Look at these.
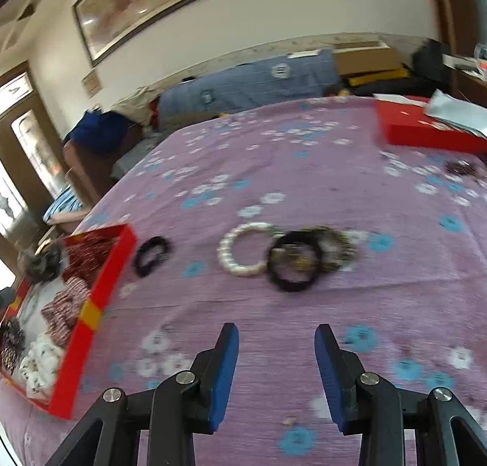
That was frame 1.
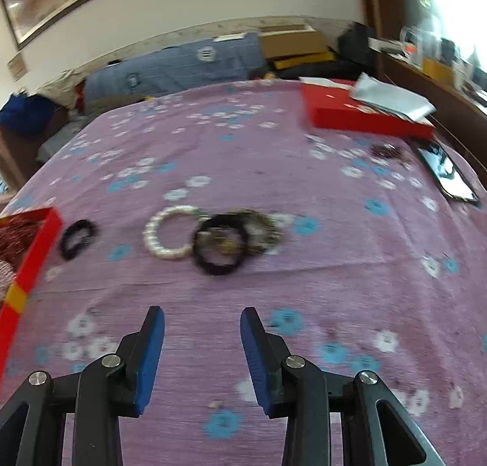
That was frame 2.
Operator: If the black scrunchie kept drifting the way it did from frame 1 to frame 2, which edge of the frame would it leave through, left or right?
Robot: Left.
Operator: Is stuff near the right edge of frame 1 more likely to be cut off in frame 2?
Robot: No.
